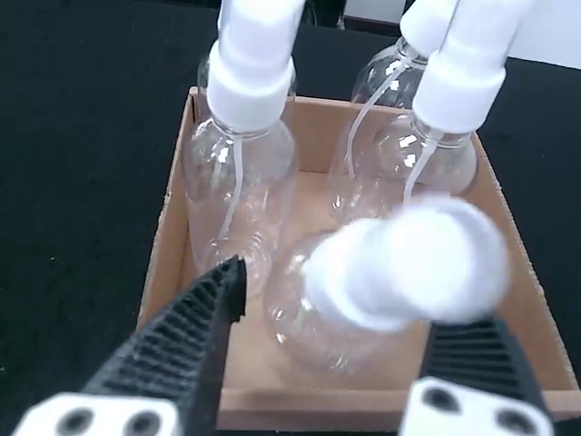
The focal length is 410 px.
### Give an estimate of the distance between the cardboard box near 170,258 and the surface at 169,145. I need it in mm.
111 millimeters

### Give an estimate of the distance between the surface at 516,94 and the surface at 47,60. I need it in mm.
357 millimeters

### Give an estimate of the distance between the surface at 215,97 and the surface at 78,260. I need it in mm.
140 millimeters

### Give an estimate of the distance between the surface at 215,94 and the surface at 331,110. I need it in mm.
125 millimeters

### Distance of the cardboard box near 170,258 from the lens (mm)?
177 millimeters

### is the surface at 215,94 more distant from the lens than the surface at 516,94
no

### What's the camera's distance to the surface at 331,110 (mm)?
227 millimeters

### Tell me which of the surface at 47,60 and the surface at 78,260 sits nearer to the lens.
the surface at 78,260

